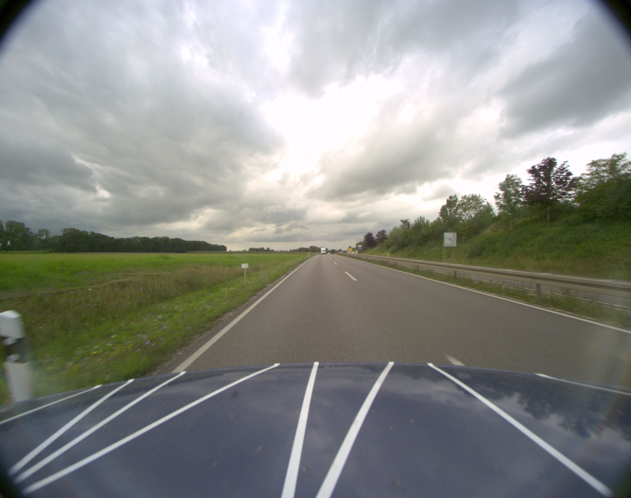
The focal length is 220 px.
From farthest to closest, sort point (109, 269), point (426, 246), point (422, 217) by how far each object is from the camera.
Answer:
point (422, 217) → point (426, 246) → point (109, 269)

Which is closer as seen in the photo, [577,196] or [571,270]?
[571,270]

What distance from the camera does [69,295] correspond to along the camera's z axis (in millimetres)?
6068

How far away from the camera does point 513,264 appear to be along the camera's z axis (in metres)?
22.4

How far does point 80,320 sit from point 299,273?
36.2 feet

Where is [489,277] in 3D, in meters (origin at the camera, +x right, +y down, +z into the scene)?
(6.28, 0.93, 8.03)

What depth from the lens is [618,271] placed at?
14.6 m

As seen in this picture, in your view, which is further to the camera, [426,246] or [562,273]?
[426,246]

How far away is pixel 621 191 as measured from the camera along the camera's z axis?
57.8ft

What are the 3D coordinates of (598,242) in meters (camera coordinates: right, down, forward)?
(22.92, -0.70, 17.99)

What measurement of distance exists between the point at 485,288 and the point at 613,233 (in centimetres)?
1975

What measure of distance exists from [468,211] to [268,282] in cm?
4204

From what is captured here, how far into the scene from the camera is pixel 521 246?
2453 centimetres

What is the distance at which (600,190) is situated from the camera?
65.3 feet

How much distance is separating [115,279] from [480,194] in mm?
46377

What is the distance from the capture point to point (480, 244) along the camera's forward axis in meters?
29.0

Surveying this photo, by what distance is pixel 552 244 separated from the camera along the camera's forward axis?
21.2 m

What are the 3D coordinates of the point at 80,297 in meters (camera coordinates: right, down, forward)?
(-6.55, 1.27, 6.14)

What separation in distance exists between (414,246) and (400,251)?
5.97 meters

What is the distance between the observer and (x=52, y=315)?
17.3 ft

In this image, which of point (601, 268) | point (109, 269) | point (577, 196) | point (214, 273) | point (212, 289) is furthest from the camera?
point (577, 196)

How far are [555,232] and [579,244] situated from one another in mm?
3879

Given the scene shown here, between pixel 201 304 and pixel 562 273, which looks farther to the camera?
pixel 562 273
